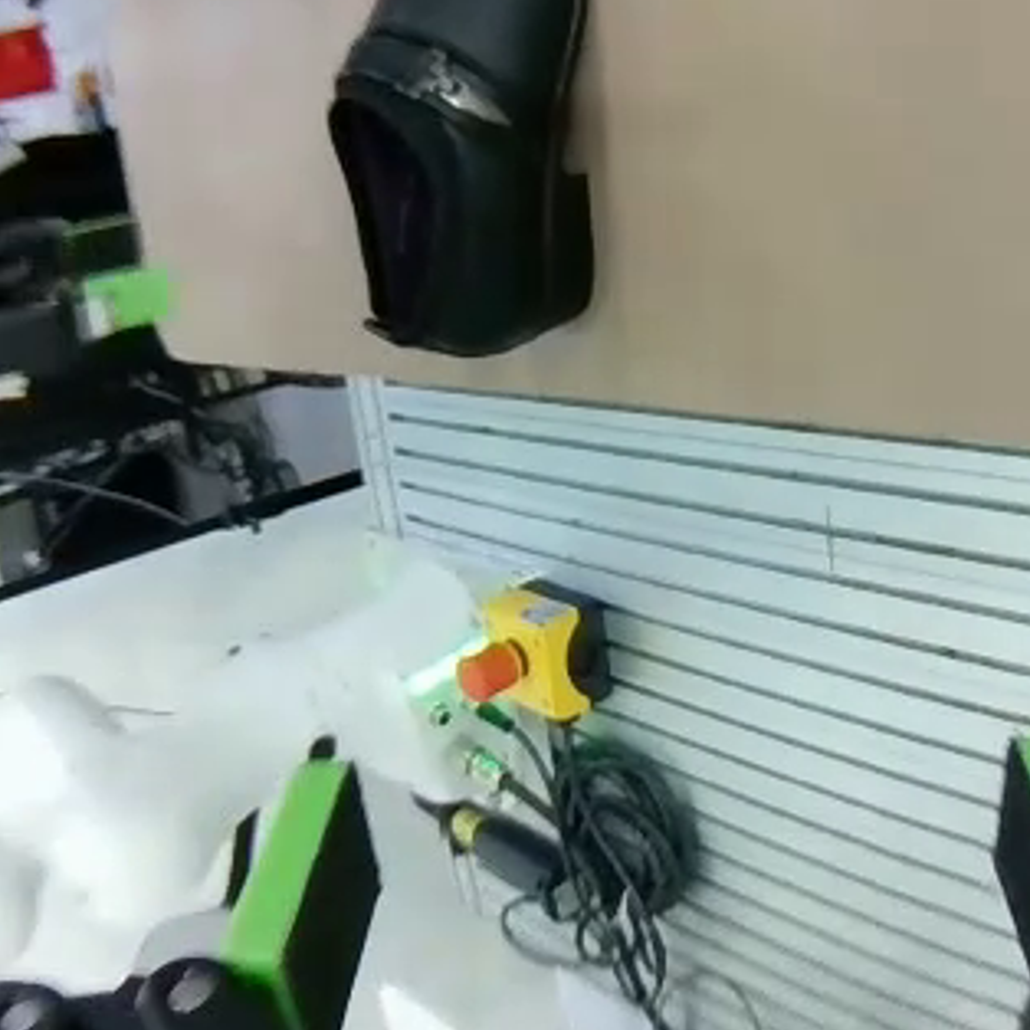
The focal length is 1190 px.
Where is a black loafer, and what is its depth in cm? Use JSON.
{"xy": [451, 116], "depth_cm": 47.1}
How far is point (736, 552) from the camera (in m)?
0.737
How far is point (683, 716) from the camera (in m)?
0.819
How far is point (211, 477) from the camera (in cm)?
345.5
